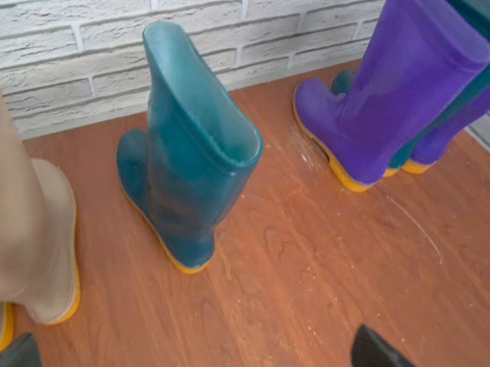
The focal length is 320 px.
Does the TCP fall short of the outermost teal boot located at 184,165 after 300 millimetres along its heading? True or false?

False.

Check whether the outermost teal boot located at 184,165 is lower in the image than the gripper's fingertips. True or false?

False.

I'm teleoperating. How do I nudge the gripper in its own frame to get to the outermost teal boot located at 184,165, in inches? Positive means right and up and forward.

-0.4, -1.5, 6.9

